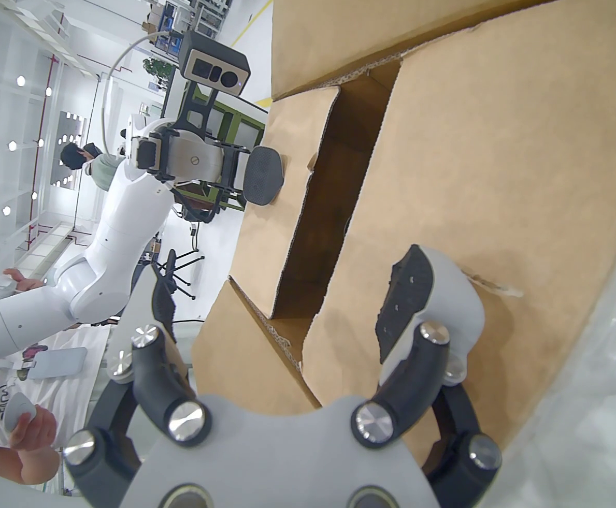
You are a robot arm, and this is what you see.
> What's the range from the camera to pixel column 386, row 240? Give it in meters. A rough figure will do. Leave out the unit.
0.14
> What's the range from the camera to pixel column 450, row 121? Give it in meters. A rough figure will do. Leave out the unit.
0.12
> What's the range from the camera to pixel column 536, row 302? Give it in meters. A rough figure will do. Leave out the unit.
0.09
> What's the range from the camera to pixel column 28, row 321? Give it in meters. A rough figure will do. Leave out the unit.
0.34
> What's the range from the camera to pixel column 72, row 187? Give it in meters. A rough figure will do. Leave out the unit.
4.44
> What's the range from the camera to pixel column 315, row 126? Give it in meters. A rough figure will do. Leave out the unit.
0.22
